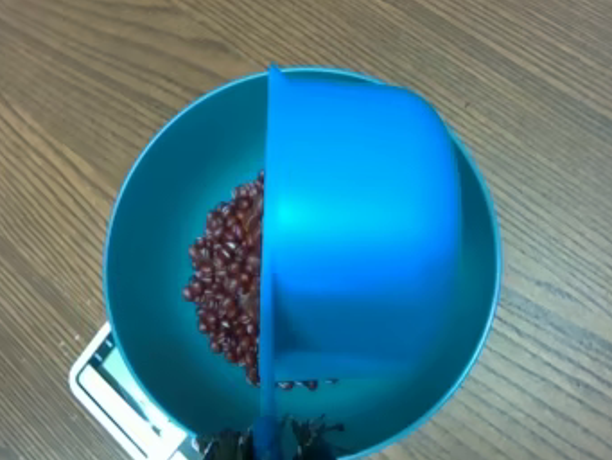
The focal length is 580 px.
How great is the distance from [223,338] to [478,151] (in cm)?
18.1

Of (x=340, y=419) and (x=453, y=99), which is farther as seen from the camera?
(x=453, y=99)

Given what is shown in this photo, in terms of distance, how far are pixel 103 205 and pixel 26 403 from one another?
0.433ft

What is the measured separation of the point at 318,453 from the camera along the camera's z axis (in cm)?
7.9

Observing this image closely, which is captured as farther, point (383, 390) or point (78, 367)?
point (78, 367)

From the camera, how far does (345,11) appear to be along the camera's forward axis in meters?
0.375

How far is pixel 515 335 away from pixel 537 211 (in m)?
0.070

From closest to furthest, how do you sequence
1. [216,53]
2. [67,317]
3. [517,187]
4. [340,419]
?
[340,419] < [517,187] < [67,317] < [216,53]

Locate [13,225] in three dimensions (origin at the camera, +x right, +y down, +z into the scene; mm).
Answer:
(-194, -3, 378)

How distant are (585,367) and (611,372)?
13mm

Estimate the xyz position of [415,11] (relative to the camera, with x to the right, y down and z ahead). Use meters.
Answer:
(0.068, -0.136, 0.368)

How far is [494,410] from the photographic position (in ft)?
1.021

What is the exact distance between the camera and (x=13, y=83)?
0.401m

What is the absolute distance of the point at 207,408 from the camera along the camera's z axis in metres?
0.258

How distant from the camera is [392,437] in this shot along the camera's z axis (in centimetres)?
21.9

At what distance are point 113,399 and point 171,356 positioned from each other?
0.263ft

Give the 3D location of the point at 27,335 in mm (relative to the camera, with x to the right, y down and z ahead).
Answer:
(-176, 67, 360)

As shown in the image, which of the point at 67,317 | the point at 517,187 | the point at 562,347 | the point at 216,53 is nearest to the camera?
the point at 562,347

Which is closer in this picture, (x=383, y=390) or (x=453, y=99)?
(x=383, y=390)

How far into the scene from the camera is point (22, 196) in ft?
1.250

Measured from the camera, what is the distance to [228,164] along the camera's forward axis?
301 millimetres

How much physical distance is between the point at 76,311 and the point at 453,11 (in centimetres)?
29.9

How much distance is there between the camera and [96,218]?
0.370 m
